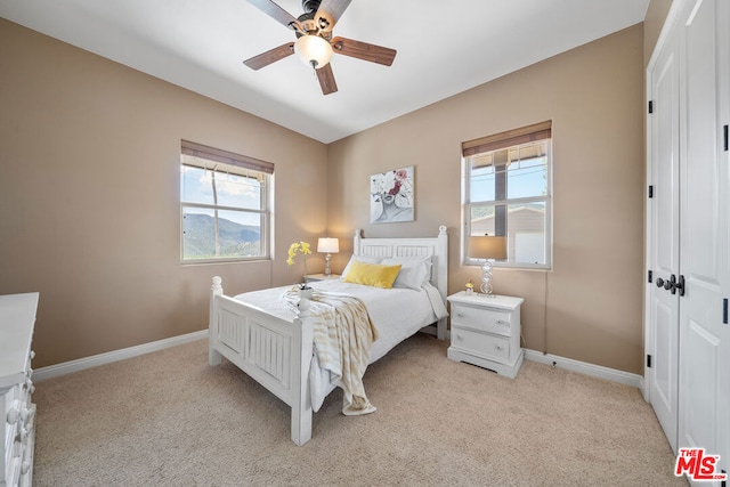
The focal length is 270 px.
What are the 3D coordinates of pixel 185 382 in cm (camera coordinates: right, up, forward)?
(-149, -115, 223)

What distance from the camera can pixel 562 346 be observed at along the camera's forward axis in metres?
2.49

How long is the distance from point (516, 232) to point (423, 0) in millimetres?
2214

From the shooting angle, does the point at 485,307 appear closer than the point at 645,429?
No

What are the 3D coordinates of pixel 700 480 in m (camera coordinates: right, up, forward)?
(1.48, -1.05, 1.19)

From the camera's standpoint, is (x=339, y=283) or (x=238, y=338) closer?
(x=238, y=338)

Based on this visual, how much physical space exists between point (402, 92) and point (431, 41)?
0.82 meters

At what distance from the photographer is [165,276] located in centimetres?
294

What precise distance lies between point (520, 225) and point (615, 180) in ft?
2.66

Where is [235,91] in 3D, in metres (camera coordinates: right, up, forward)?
(-1.50, 1.76, 3.12)

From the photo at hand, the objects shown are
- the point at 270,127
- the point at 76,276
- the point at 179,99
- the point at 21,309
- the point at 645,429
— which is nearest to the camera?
the point at 21,309

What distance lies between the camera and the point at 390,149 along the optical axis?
12.6 feet

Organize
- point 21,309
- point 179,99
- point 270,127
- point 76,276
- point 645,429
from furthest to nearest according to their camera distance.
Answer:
point 270,127 > point 179,99 > point 76,276 > point 645,429 > point 21,309

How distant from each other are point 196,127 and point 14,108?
1331 mm

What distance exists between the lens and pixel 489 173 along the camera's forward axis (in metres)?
3.05

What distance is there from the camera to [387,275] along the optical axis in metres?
2.97

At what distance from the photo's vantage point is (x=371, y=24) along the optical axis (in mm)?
2168

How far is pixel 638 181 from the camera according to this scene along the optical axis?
2.16 metres

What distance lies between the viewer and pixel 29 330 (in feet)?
3.66

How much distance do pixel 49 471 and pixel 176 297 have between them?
5.90ft

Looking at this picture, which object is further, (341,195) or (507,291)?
(341,195)

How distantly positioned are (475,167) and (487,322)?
177 centimetres

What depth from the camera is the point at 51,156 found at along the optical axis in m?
2.32
